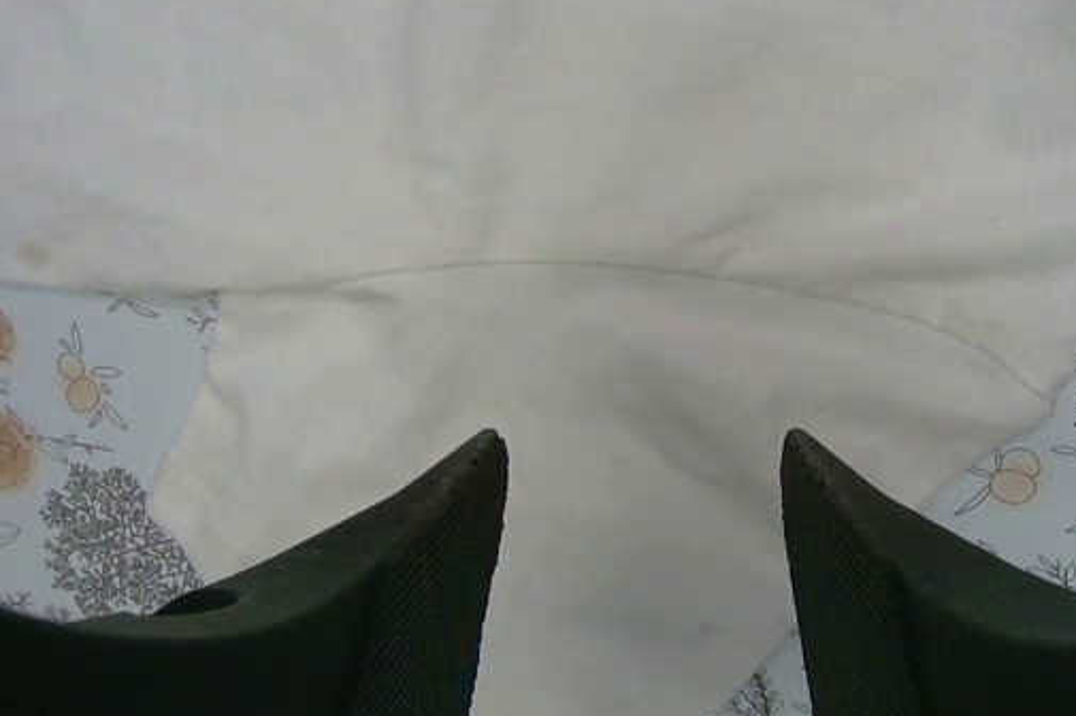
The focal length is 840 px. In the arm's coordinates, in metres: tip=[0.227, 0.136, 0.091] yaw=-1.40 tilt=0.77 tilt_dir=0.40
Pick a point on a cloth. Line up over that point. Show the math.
Cloth: at (631, 145)
Spot straight below the gripper: (708, 376)
Gap right in the picture ≈ -0.020 m
Gap up in the picture ≈ 0.061 m
Picture right, in the arm's axes = (cos(yaw), sin(yaw)) = (cos(-1.40), sin(-1.40)) = (0.170, -0.985)
Picture up, in the arm's axes = (-sin(yaw), cos(yaw)) = (0.985, 0.170)
Move = gap right × picture right + gap up × picture up = -0.020 × (0.170, -0.985) + 0.061 × (0.985, 0.170) = (0.057, 0.030) m
Goal = tip + move = (0.227, 0.136) + (0.057, 0.030) = (0.284, 0.166) m
Distance to move = √(0.057² + 0.030²) = 0.064 m
Lined up already (within 0.02 m)? 0.064 ≥ 0.02, so no
